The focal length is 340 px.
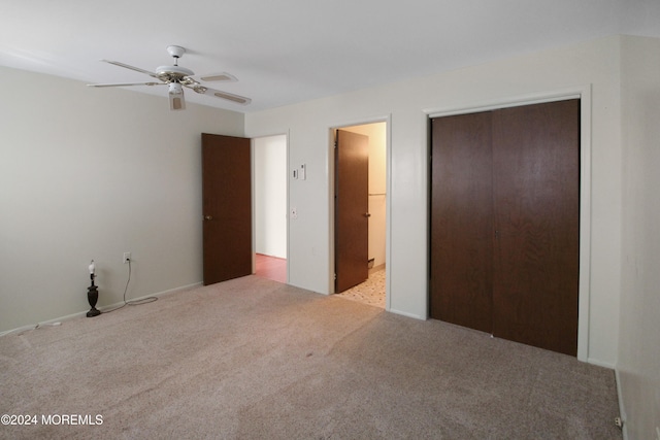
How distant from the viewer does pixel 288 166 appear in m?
4.59

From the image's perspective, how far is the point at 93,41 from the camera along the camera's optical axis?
2580mm

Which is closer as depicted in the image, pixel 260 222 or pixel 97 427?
pixel 97 427

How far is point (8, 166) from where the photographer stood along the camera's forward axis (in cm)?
309

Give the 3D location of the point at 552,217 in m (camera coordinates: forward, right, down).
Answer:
(2.73, 1.81, -0.02)

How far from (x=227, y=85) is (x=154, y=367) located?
112 inches

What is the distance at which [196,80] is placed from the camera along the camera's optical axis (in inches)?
104

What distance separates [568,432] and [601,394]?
56 cm

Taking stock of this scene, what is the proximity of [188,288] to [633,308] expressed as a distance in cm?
453

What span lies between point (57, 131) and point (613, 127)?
488 cm

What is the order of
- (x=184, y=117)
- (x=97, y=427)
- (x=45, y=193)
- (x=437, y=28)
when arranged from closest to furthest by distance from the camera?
(x=97, y=427), (x=437, y=28), (x=45, y=193), (x=184, y=117)

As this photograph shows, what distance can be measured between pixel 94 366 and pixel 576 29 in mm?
4300

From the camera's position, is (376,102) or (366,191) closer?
(376,102)

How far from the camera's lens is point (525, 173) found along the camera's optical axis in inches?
111

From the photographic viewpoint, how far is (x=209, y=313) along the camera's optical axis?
366 cm

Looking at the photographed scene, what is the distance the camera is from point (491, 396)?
2193mm

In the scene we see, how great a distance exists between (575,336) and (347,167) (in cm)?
293

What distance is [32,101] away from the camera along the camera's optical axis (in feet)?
10.5

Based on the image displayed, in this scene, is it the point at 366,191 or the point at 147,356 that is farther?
the point at 366,191

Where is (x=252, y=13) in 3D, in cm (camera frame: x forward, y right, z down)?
(216, -50, -132)

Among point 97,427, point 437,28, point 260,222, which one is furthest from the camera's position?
point 260,222

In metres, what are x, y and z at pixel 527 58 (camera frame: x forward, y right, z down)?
(2.79, 1.64, -1.34)

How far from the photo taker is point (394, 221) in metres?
3.63
